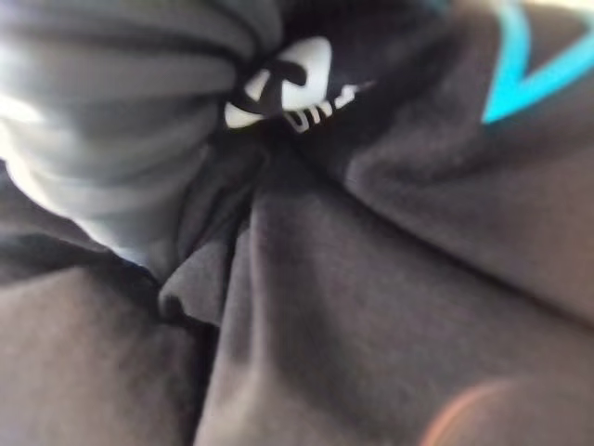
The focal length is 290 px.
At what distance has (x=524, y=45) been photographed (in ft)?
0.221

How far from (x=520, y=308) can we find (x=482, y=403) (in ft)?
0.069

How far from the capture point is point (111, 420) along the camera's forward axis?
0.221 ft

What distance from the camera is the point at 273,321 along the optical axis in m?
0.069

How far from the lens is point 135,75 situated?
0.046 metres

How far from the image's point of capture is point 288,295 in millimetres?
71

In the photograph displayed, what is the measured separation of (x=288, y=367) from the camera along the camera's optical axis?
0.064 m

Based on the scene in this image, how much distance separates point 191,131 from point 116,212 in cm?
2.4

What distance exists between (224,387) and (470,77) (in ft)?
0.305

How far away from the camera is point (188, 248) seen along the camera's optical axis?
78mm

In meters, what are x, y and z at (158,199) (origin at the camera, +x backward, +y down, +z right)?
(-0.065, -0.008, -0.028)

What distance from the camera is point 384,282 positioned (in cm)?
6.9

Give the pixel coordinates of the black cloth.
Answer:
(371,308)

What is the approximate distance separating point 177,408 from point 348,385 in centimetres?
4.1

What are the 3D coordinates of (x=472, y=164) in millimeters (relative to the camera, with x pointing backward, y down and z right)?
(-72, -17, 46)
